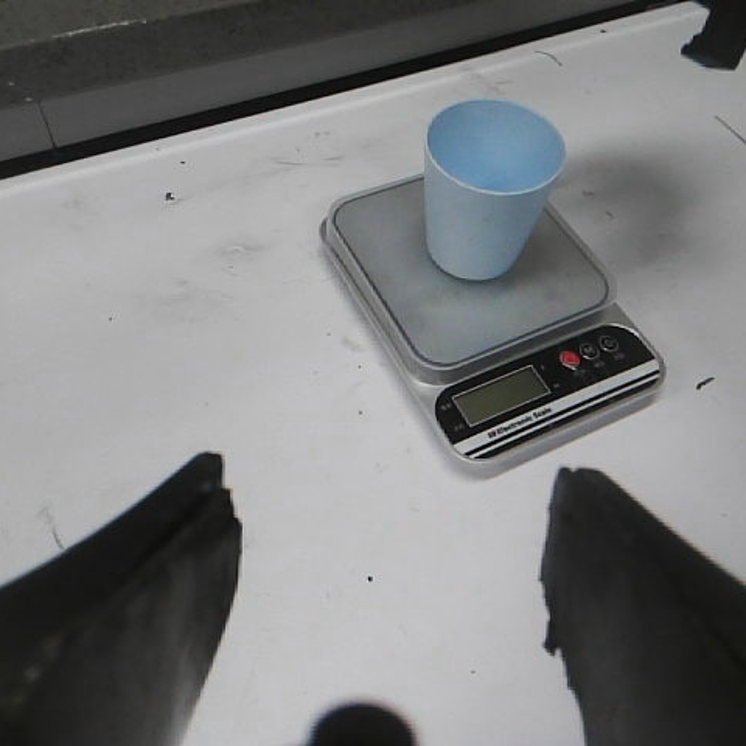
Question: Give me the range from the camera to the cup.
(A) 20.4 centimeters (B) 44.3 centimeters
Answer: (B) 44.3 centimeters

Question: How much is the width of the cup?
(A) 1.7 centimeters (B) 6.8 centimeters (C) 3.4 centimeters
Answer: (B) 6.8 centimeters

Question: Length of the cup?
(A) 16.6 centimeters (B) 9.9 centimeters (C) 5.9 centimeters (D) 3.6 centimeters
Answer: (B) 9.9 centimeters

